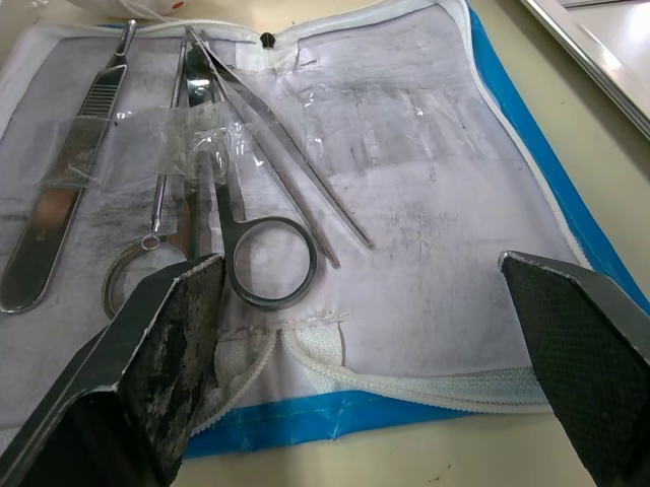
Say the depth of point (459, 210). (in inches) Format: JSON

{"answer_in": 4.0}

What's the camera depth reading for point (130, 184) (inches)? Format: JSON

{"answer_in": 4.2}

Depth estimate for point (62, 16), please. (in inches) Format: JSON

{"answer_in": 6.7}

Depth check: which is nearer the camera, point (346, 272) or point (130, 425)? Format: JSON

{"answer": "point (130, 425)"}

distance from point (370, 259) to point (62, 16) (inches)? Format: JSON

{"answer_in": 7.0}

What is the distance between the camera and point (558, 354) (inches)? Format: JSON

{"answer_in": 3.0}

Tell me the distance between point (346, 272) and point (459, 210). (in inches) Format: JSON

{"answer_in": 1.3}

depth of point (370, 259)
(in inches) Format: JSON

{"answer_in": 3.7}

